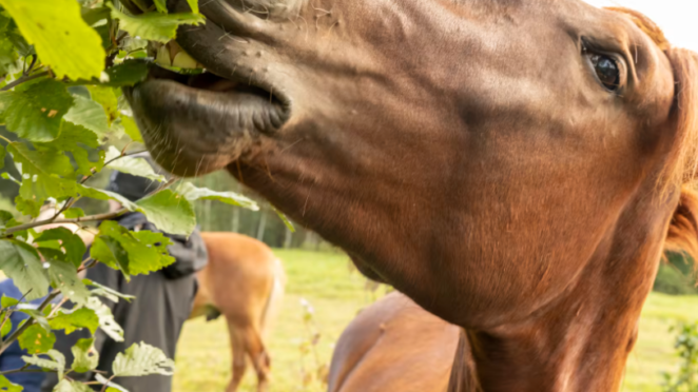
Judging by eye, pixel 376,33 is 105.5 cm from the camera.
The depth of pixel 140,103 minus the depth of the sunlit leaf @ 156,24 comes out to 12.9 cm.
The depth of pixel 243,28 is 90.7 cm.
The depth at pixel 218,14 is 88.8 cm.
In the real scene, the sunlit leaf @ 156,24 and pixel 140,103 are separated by 14.8 cm, point to point.
